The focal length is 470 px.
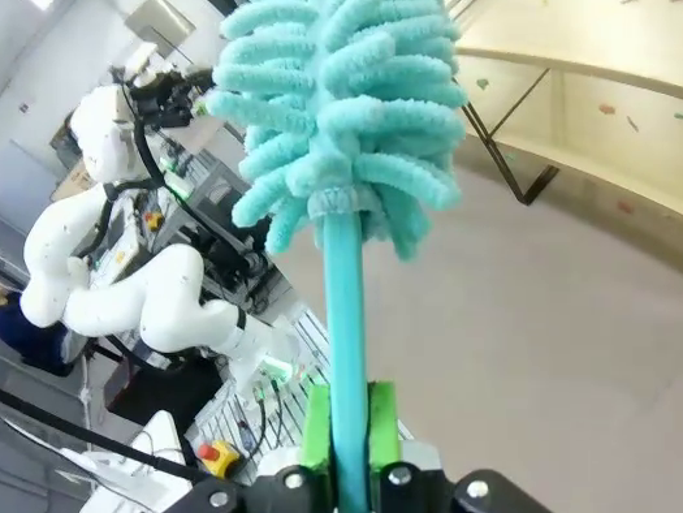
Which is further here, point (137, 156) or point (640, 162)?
point (137, 156)

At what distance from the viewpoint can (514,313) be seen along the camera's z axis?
67.5cm

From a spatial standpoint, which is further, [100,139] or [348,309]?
[100,139]

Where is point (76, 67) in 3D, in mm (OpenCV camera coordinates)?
(-3623, -2633, 5421)

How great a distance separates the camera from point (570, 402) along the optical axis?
1.776ft

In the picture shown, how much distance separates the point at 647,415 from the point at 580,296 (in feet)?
0.670

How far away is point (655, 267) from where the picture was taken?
21.91 inches

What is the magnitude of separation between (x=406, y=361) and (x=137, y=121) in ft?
2.071

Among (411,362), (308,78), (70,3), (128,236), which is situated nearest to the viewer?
(308,78)

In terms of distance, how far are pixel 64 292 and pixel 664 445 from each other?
1163 mm

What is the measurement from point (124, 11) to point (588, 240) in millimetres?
6850

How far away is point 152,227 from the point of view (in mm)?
2380

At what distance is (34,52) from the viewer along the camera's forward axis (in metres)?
5.005

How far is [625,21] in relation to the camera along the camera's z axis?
362mm

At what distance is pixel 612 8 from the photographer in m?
0.384

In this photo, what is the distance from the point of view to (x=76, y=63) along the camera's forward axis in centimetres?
539.9

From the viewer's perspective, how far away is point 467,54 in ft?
1.684

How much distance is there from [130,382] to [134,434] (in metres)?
0.877

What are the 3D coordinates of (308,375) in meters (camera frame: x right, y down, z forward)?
(-0.076, 0.276, 1.072)

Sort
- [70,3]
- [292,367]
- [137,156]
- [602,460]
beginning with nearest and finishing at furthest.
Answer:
[602,460] < [137,156] < [292,367] < [70,3]

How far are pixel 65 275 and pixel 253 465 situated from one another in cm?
63.0

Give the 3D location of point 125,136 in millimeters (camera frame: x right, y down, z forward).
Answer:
(-398, -226, 794)

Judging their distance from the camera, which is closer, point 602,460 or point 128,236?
point 602,460
